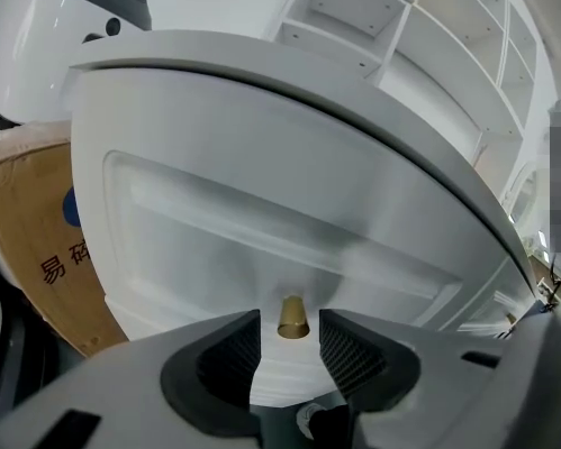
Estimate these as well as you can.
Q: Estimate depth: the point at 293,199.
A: Roughly 0.083 m
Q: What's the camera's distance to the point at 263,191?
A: Roughly 0.082 m
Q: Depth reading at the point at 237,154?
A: Roughly 0.074 m
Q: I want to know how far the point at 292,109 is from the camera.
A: Roughly 0.064 m
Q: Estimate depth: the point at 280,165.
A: Roughly 0.076 m
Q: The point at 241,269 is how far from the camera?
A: Roughly 0.106 m
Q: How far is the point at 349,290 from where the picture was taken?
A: Roughly 0.109 m
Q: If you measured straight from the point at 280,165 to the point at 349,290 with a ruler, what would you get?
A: Roughly 0.094 m
